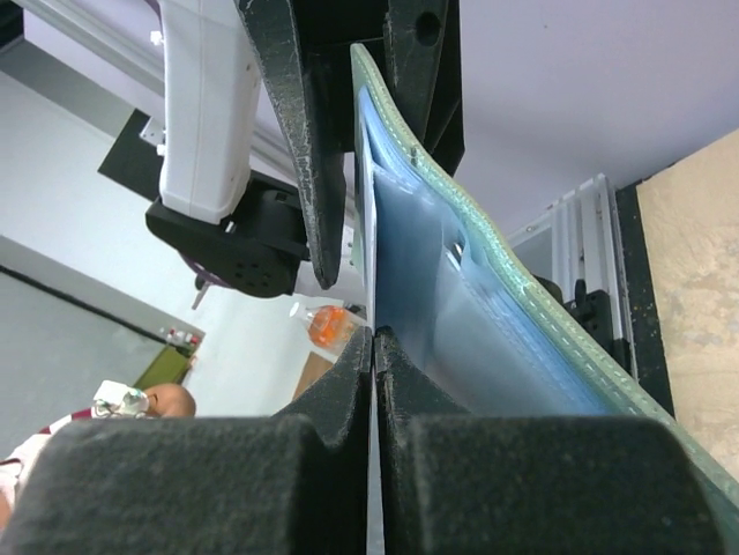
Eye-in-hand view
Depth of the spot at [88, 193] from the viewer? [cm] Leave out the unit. 253.8
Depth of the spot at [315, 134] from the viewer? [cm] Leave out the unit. 15.5
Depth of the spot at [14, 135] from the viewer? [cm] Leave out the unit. 244.6
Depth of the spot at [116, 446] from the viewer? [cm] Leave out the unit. 3.3
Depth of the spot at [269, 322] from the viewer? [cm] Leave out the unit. 285.5
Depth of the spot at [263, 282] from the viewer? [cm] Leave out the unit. 40.3
